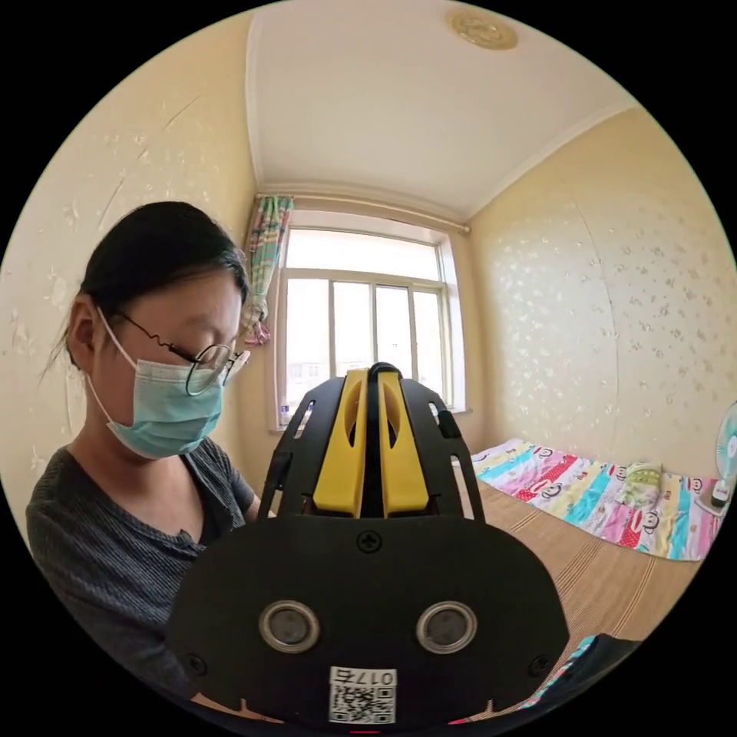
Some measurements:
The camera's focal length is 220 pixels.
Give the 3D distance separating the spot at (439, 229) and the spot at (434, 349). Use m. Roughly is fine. Just about 1.67m.
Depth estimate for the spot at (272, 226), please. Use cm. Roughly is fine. The camera is 187cm from the spot at (272, 226).
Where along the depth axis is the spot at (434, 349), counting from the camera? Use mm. Looks like 2734mm.
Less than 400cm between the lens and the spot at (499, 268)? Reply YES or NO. YES
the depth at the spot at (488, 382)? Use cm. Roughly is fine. That's 255cm.
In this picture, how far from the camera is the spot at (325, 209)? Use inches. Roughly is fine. Estimated at 83in.
